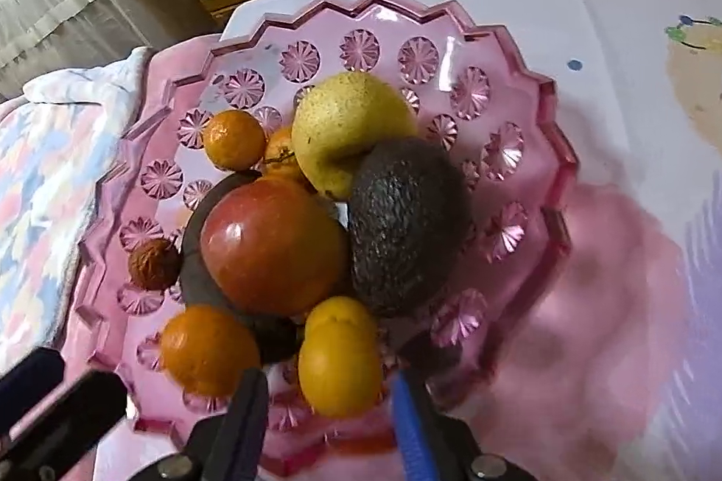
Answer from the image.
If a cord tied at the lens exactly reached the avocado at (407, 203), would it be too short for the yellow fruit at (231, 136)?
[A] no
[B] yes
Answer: B
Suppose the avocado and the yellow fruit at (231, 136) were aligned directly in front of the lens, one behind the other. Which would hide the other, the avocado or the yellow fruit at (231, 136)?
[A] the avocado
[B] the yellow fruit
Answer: A
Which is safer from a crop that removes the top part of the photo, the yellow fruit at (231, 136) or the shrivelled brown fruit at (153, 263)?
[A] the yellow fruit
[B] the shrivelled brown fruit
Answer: B
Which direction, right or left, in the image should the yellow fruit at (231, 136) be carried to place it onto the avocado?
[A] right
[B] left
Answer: A
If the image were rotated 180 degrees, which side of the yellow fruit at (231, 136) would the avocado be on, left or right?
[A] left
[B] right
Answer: A
